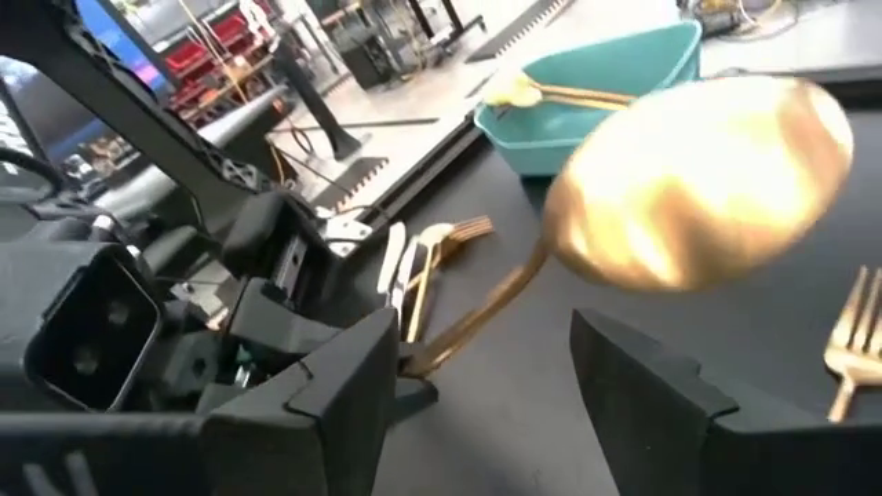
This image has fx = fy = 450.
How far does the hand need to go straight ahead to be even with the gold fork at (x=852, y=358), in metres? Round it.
0.09 m
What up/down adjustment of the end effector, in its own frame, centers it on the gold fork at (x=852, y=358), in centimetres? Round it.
7 cm down
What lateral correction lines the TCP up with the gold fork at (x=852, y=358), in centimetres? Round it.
19 cm to the right
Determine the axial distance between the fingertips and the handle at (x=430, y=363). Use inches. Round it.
2 in
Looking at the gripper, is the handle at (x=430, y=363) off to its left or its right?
Left
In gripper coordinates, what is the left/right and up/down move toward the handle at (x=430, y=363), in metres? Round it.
0.02 m to the left and 0.04 m down
